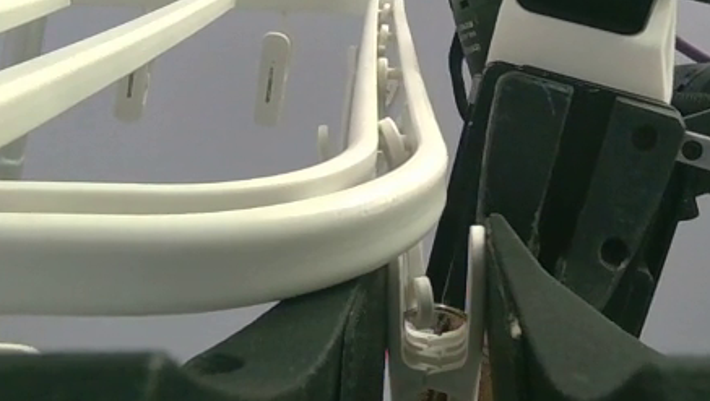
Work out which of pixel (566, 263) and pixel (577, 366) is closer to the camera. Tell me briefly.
Pixel (577, 366), it seems.
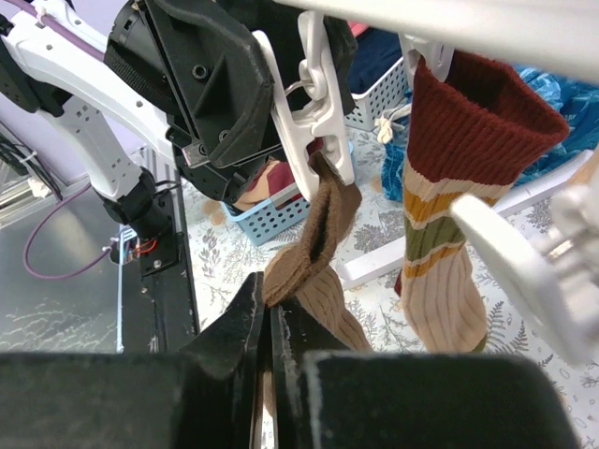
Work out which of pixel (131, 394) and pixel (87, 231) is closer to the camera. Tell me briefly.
Pixel (131, 394), it seems.
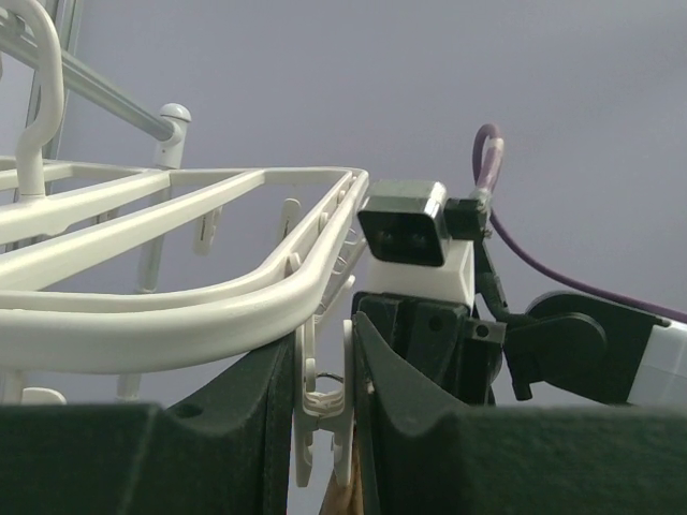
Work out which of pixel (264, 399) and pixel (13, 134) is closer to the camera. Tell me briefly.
Pixel (264, 399), it seems.
